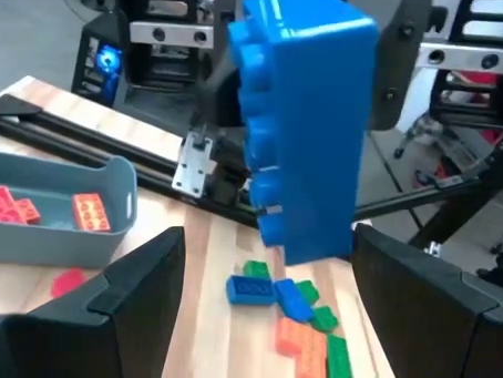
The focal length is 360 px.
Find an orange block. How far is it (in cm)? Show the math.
Pixel: (89, 207)
Endpoints: (75, 218), (103, 208)
Apparent size = √((103 − 75)² + (218 − 208)²) = 30 px
True size ≈ 3.6 cm
Distance from the camera = focal length × true size / apparent size = 360 × 3.6 / 30 = 43.2 cm
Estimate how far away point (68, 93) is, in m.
0.677
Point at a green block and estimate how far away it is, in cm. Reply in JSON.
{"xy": [256, 268], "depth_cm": 51.1}
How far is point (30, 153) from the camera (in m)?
0.526
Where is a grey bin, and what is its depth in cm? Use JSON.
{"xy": [51, 244], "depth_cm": 37.2}
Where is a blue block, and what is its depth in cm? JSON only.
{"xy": [303, 52], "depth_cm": 6.9}
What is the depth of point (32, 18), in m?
2.822
